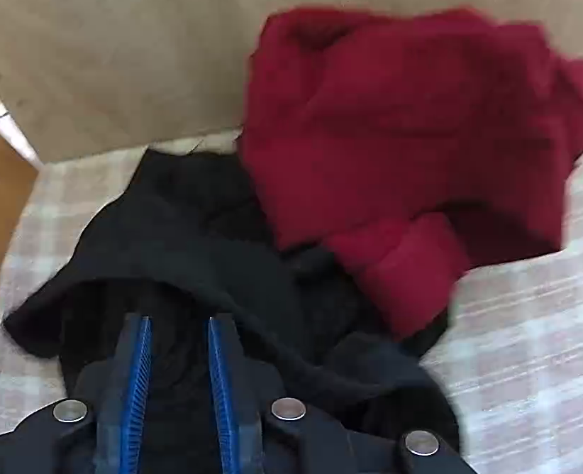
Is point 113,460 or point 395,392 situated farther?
point 395,392

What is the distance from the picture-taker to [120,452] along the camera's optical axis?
0.209ft

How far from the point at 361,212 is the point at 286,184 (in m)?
0.031

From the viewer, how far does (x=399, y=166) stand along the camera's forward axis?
16.6cm

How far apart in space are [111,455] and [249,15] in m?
0.229

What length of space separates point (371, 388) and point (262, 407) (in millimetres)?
66

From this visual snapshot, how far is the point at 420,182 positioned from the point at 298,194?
49mm

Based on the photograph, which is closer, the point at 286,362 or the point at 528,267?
the point at 286,362

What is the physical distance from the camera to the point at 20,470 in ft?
0.168

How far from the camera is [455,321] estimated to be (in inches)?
8.25

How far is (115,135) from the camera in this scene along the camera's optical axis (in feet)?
0.931

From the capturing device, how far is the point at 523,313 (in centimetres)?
21.0

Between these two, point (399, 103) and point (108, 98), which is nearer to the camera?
point (399, 103)

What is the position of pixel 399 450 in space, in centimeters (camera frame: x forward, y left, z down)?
(7.1, -2.1, 3.8)

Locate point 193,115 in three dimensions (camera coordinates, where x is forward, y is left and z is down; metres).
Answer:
(0.280, 0.064, -0.081)

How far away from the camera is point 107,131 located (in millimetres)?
280

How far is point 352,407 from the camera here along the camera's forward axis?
0.134 meters

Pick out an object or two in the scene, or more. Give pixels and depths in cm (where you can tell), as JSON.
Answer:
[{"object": "red garment", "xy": [414, 142], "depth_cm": 16.3}, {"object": "black garment", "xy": [187, 269]}]
